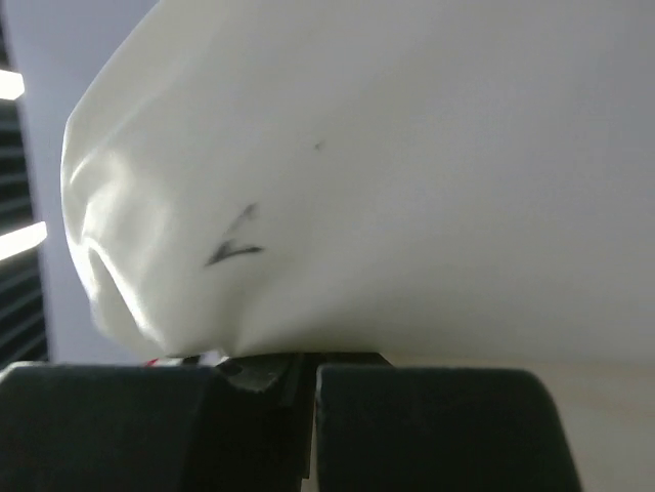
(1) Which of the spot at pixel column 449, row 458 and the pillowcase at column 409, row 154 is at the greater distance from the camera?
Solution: The pillowcase at column 409, row 154
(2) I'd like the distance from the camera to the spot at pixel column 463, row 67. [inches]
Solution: 3.4 inches
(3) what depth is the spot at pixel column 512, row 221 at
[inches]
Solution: 3.5 inches
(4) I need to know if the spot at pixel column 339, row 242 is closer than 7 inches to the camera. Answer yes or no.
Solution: Yes
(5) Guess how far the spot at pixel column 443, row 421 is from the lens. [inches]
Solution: 1.2 inches
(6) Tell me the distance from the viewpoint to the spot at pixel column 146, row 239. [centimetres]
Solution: 10.4 centimetres
